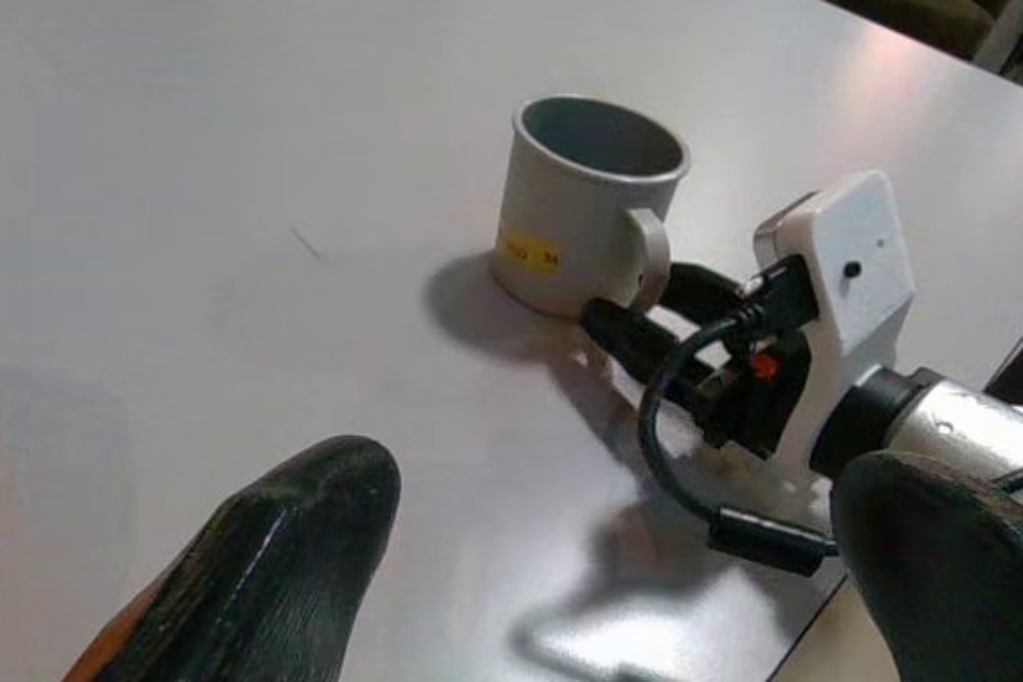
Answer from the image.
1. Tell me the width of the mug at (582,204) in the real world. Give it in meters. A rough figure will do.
0.07m
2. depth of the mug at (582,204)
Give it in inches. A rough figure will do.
12in
